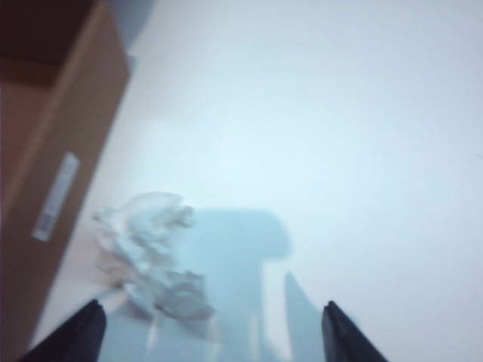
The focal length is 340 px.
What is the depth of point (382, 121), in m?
0.22
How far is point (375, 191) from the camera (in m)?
0.21
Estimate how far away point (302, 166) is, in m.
0.21
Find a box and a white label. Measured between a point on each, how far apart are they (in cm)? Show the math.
Box: pixel (78, 79), depth ≈ 16.3 cm
White label: pixel (66, 173), depth ≈ 17.0 cm
Offset in the image plane ≈ 4.5 cm
Depth offset = 17.0 - 16.3 = 0.7 cm
Straight-line distance = √(offset in the image plane² + depth offset²) = √(4.5² + 0.7²) = 4.6 cm
